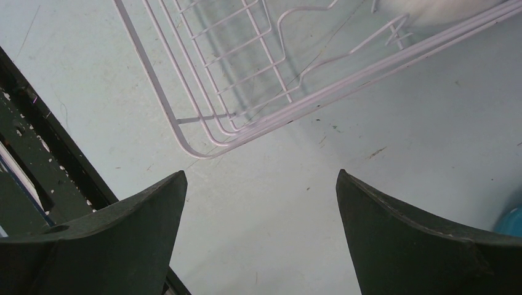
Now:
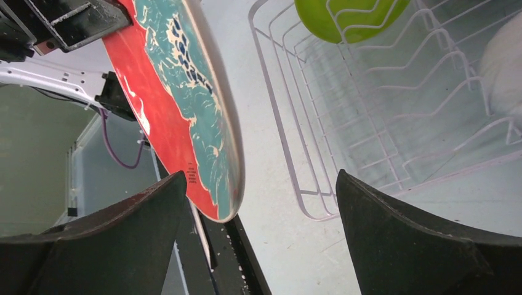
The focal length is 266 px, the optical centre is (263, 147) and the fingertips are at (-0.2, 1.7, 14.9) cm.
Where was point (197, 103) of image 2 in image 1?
out of view
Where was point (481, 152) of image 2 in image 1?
[364, 54]
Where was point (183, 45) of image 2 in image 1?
out of view
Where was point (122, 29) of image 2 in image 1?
out of view
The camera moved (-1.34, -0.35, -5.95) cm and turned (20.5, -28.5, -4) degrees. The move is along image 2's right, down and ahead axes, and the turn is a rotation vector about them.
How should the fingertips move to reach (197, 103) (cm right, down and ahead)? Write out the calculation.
In image 1: out of view, so can't triangulate
Depth by eye ≈ 17.5 cm
Right of the camera = (x − centre x) × depth ÷ focal length = (197 − 263) × 17.5 ÷ 266 = -4.3 cm
Down from the camera = (y − centre y) × depth ÷ focal length = (103 − 147) × 17.5 ÷ 266 = -2.9 cm
Offset = (right, down, depth) − fingertips = (-4.3, -2.9, 17.5) − (-0.2, 1.7, 14.9) = (-4.1, -4.6, 2.6) cm
Between the fingers? no
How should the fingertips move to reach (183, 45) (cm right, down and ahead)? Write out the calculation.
In image 1: out of view, so can't triangulate
Depth by eye ≈ 15.6 cm
Right of the camera = (x − centre x) × depth ÷ focal length = (183 − 263) × 15.6 ÷ 266 = -4.7 cm
Down from the camera = (y − centre y) × depth ÷ focal length = (45 − 147) × 15.6 ÷ 266 = -6.0 cm
Offset = (right, down, depth) − fingertips = (-4.7, -6.0, 15.6) − (-0.2, 1.7, 14.9) = (-4.5, -7.7, 0.7) cm
Between the fingers? no
